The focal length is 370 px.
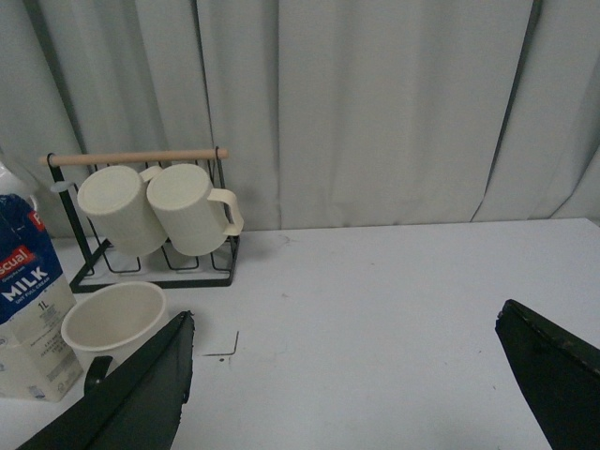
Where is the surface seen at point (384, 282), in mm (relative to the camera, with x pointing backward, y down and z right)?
(-526, 75, 119)

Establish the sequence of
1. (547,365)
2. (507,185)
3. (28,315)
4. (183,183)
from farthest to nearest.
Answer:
(507,185)
(183,183)
(28,315)
(547,365)

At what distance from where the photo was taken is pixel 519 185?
1.999 feet

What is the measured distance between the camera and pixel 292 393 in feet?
1.240

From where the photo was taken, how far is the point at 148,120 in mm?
530

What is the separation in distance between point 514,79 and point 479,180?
6.18 inches

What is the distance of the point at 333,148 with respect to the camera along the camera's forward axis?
1.850ft

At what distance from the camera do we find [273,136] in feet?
1.807

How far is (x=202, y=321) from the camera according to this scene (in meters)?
0.469

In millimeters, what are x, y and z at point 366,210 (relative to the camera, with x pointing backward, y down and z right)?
(-639, -33, 112)

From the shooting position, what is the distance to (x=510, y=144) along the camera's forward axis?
561 mm

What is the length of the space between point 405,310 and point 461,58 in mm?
341

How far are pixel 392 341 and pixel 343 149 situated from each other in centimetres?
28.7

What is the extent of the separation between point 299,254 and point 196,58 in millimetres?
313

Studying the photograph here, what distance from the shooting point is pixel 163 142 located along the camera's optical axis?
0.550 m

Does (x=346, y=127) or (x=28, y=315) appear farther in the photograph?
(x=346, y=127)

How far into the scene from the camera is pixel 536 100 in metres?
0.521

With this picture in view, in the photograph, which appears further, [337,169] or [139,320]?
[337,169]

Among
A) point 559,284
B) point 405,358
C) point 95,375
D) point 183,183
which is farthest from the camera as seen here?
point 559,284

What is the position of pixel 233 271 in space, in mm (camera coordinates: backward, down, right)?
(-550, 61, -98)

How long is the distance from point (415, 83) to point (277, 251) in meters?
0.319

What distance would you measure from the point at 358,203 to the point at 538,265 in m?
0.286

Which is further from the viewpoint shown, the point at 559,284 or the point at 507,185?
the point at 507,185
